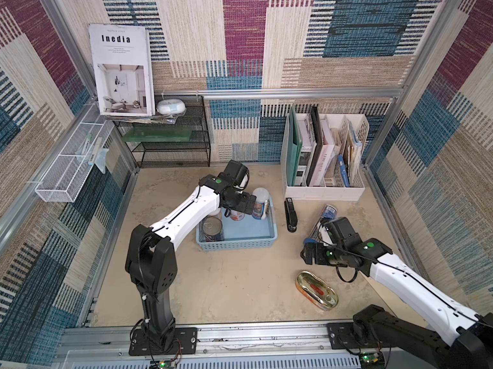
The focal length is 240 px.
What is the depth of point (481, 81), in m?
0.665
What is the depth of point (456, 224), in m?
0.758
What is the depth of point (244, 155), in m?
1.241
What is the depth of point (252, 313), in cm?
80.5
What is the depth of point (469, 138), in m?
0.707
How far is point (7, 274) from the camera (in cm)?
59.1
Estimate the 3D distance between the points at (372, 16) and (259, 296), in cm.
99.0
